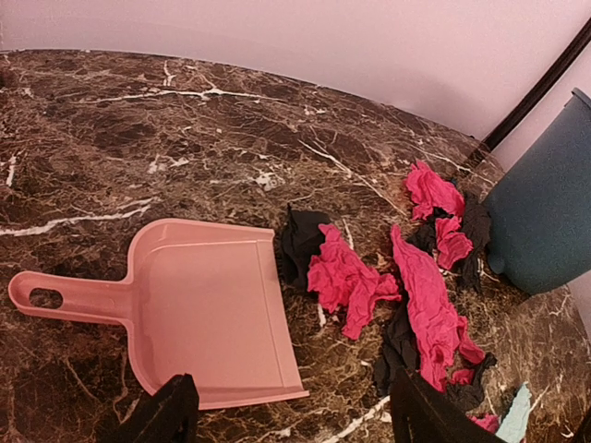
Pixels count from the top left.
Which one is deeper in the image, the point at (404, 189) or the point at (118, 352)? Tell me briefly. I'd go with the point at (404, 189).
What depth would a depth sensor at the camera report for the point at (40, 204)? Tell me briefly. That's 21.7 cm.
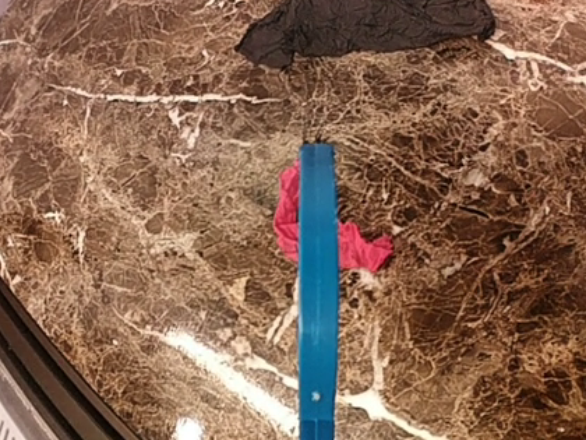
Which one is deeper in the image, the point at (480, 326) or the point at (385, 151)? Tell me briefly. I'd go with the point at (385, 151).
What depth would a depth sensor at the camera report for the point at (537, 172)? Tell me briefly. That's 23.1 cm.
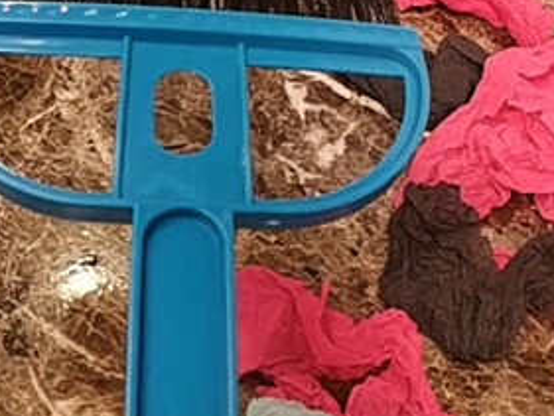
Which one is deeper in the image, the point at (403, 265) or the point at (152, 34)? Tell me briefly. I'd go with the point at (403, 265).
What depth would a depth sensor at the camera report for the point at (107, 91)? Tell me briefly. That's 25.8 cm.
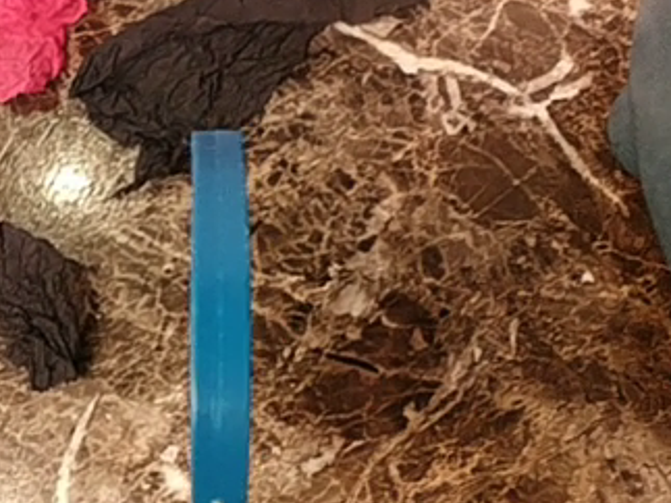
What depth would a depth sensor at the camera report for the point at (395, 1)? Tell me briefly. That's 23.6 cm.
